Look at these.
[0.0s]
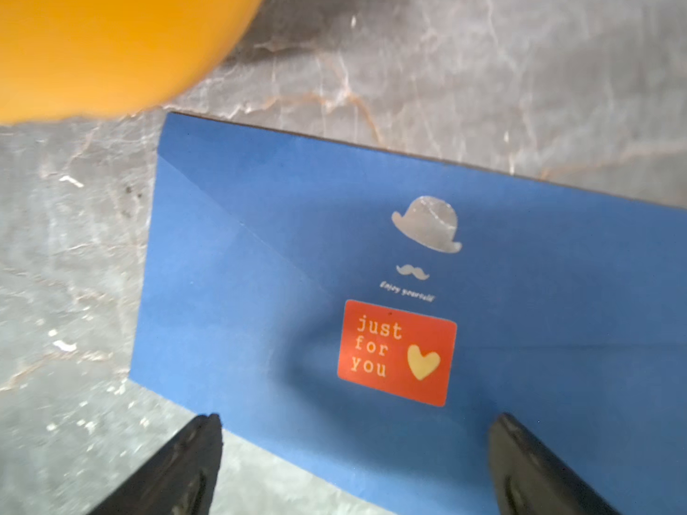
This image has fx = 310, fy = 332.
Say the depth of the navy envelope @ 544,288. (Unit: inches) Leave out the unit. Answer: 3.6
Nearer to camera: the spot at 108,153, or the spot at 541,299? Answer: spot at 541,299
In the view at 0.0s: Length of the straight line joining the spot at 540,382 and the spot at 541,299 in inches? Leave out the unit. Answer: 0.9
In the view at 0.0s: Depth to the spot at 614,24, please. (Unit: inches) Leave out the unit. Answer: 3.2
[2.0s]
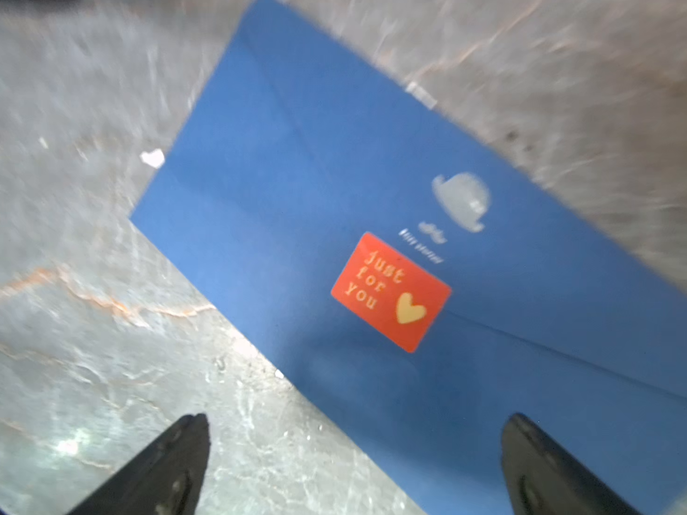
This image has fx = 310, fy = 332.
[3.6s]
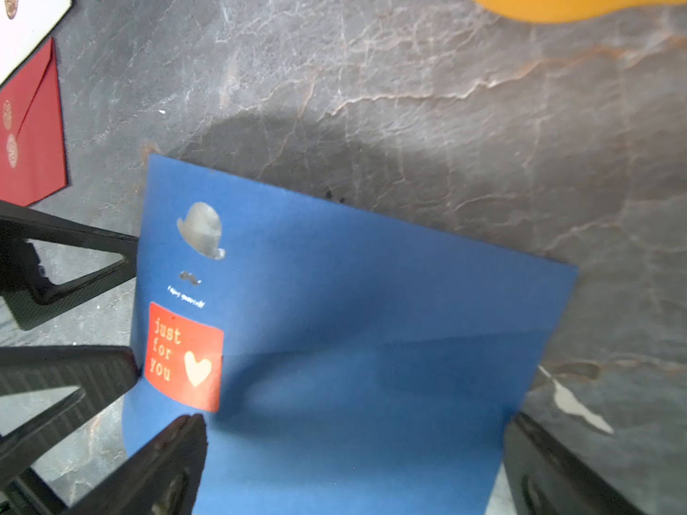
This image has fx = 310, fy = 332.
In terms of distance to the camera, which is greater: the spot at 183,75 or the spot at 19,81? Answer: spot at 19,81
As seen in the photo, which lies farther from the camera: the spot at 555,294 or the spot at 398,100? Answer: spot at 398,100
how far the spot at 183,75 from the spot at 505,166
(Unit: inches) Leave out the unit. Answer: 6.6
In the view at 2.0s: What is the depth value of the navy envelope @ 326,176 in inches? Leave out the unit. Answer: 4.9
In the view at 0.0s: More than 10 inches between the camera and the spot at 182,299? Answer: nope
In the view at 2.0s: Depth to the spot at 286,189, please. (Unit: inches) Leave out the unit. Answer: 5.1
